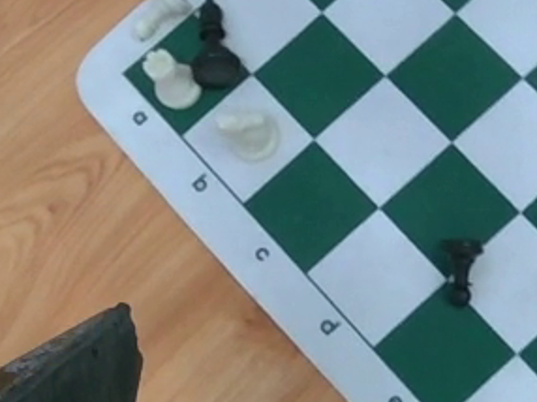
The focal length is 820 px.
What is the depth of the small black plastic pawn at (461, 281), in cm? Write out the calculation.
Real span ≈ 2.4 cm
Edges: (461, 239), (461, 307)
Span in the image = 307 - 239 = 68 px
Depth = focal length · real span / span in the image = 820 · 2.4 / 68 = 28.9 cm
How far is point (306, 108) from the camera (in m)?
0.32
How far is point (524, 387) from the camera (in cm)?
29.0
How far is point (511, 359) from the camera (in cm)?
29.2
